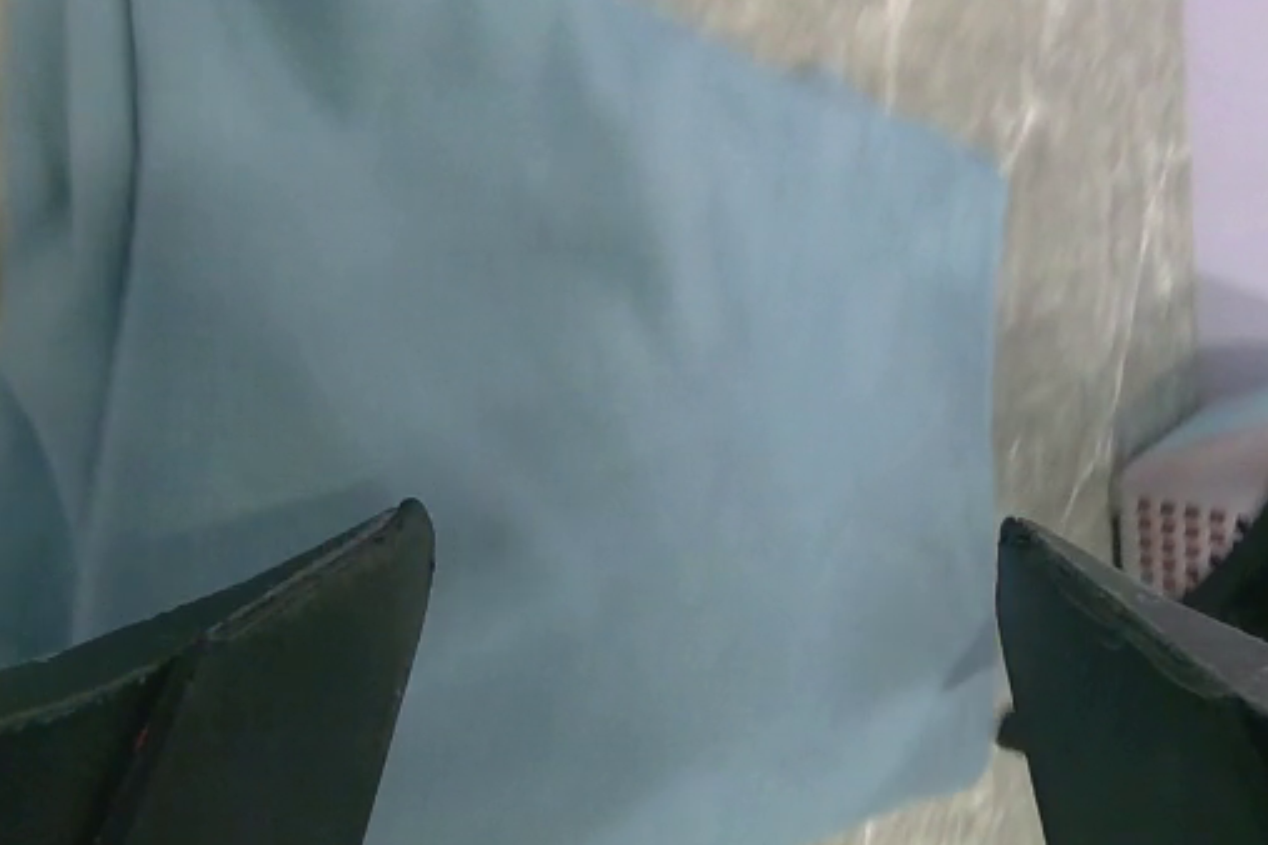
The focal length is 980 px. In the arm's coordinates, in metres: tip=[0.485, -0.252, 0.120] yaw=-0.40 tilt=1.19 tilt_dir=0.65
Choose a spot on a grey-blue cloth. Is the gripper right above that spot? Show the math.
Grey-blue cloth: pixel (393, 213)
Going straight down, the gripper lands at: (374, 513)
Offset right in the picture ≈ 0.000 m
Offset up in the picture ≈ 0.066 m
Picture right, in the arm's axes = (cos(yaw), sin(yaw)) = (cos(-0.40), sin(-0.40)) = (0.921, -0.389)
Picture up, in the arm's axes = (-sin(yaw), cos(yaw)) = (0.389, 0.921)
Move = offset right × picture right + offset up × picture up = 0.000 × (0.921, -0.389) + 0.066 × (0.389, 0.921) = (0.026, 0.061) m
Target = tip + move = (0.485, -0.252) + (0.026, 0.061) = (0.511, -0.191) m
Length of the move = √(0.026² + 0.061²) = 0.066 m
Lined up (within 0.02 m)? 0.066 ≥ 0.02, so no
